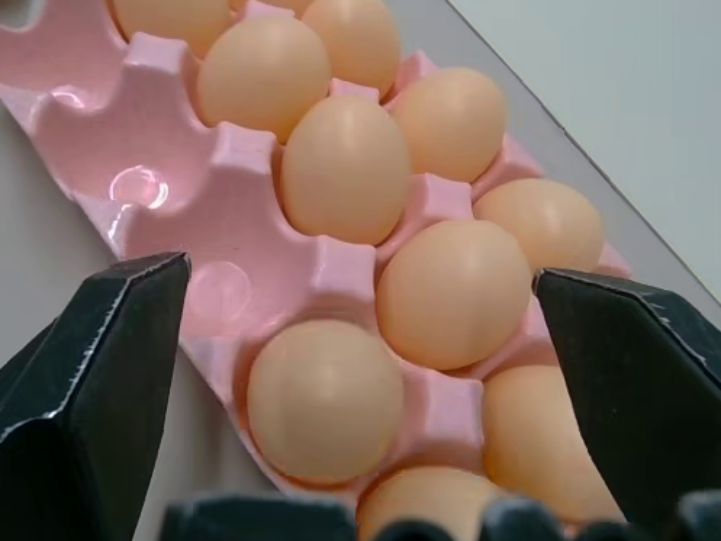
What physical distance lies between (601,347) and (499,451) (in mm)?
69

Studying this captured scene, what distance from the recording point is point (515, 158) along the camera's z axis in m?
0.205

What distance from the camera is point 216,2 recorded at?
0.617 feet

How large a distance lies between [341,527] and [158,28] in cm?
17.7

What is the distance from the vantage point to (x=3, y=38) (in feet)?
0.558

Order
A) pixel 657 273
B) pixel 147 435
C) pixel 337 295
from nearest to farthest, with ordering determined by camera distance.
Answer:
pixel 147 435 → pixel 337 295 → pixel 657 273

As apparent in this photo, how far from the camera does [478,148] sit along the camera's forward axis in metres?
0.193

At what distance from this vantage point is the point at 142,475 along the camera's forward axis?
75 millimetres

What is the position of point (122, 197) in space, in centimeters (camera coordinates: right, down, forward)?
(-6.9, -2.1, 16.3)

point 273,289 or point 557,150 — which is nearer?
point 273,289

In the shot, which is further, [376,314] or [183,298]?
[376,314]

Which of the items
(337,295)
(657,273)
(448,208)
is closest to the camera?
(337,295)

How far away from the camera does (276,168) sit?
0.545ft

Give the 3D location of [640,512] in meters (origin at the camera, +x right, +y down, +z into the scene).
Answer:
(0.036, 0.031, 0.077)

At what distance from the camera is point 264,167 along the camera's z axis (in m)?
0.157

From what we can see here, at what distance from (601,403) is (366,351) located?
0.187 feet

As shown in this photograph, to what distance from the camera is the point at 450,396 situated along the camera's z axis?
0.145 meters

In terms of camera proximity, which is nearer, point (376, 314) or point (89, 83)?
point (376, 314)

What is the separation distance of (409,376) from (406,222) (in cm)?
4.8

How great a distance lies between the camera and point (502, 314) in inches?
6.02

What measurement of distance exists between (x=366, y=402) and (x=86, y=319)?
0.245 ft

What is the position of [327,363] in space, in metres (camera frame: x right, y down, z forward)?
(-0.007, 0.020, 0.129)

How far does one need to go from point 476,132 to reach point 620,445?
0.426ft
